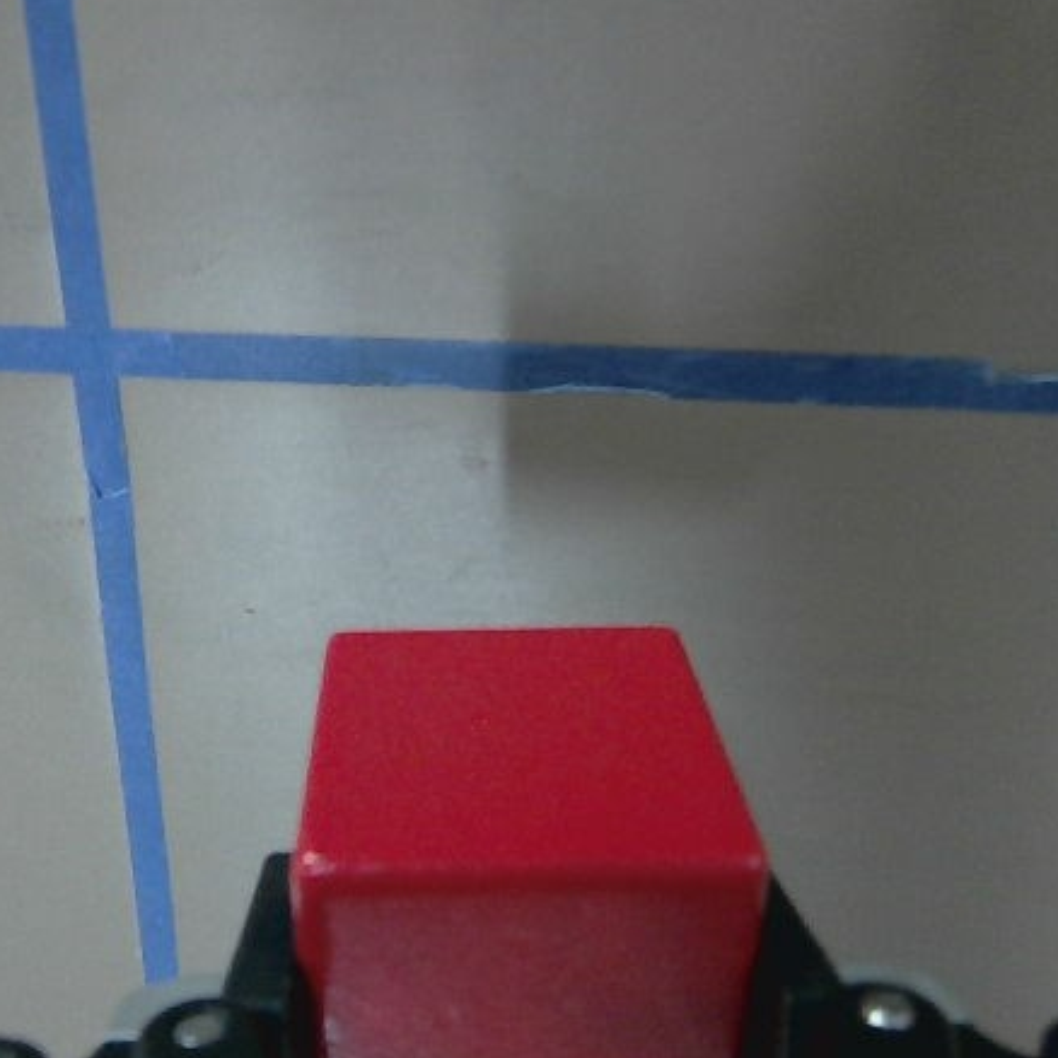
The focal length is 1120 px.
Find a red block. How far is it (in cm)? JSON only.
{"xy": [527, 875], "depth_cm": 11.9}
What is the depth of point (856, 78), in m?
0.193
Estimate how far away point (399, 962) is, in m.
0.122
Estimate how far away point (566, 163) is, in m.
0.206
